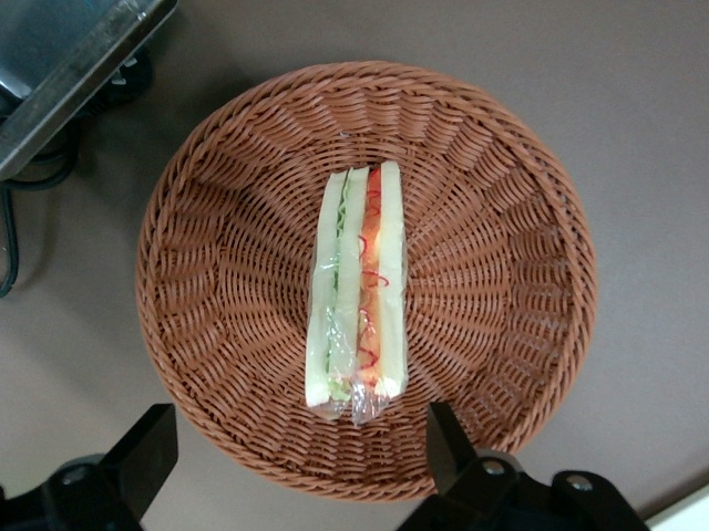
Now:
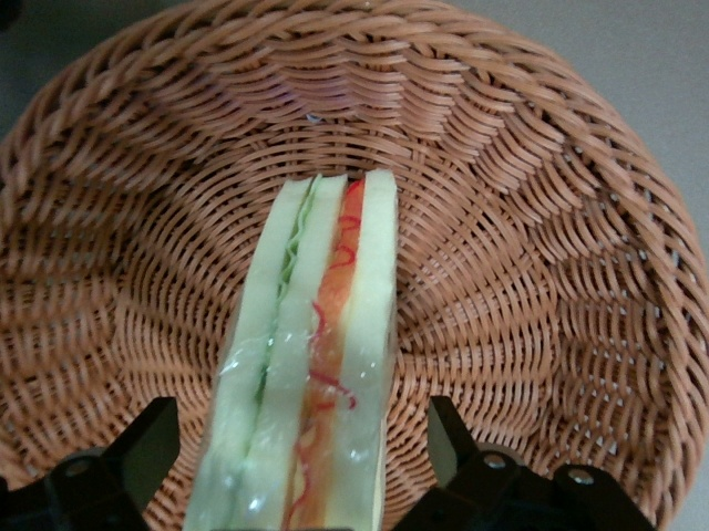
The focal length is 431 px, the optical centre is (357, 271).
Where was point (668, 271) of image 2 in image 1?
[560, 205]
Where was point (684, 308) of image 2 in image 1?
[573, 226]
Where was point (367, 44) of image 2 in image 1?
[377, 91]
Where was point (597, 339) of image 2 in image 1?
[532, 256]
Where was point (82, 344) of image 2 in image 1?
[200, 294]
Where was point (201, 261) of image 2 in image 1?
[276, 231]
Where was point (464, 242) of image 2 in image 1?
[444, 203]
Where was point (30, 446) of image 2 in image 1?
[177, 358]
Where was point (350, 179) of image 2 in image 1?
[371, 169]
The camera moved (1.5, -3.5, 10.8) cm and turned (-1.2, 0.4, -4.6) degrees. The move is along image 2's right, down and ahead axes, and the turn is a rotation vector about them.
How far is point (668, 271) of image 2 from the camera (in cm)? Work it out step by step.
Same point in image 1: (560, 205)
Lens distortion: small
Corrected for the turn = (560, 205) rotated by (1.2, -0.4, 4.6) degrees = (562, 212)
Parallax in x = 562 - 668 = -106 px
Pixels from centre = 562 - 357 = 205 px
Depth = (focal length * move right - pixels from centre * move ahead) / parallax = (431 * 1.5 - 205 * 10.8) / (-106) = (646.5 - 2214) / (-106) = -1567.5 / (-106) = 14.8 cm
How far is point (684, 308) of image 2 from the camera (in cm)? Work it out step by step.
Same point in image 1: (573, 226)
Lens distortion: small
Corrected for the turn = (573, 226) rotated by (1.2, -0.4, 4.6) degrees = (573, 234)
Parallax in x = 573 - 684 = -111 px
Pixels from centre = 573 - 357 = 216 px
Depth = (focal length * move right - pixels from centre * move ahead) / parallax = (431 * 1.5 - 216 * 10.8) / (-111) = (646.5 - 2332.8) / (-111) = -1686.3 / (-111) = 15.2 cm
